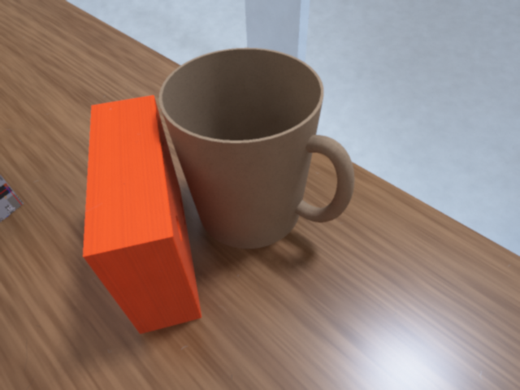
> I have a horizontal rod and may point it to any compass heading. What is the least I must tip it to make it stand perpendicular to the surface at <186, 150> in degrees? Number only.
4
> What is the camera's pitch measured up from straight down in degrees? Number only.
41
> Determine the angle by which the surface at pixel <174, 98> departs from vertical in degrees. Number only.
3
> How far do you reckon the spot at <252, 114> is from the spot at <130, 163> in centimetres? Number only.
11.1
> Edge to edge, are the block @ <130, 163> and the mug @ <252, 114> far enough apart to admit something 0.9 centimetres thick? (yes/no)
no
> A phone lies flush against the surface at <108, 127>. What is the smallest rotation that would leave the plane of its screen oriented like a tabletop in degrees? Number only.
0
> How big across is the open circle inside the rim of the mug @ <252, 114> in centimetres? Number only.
9.0
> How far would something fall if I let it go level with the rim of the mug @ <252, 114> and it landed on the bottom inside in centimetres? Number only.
10.2
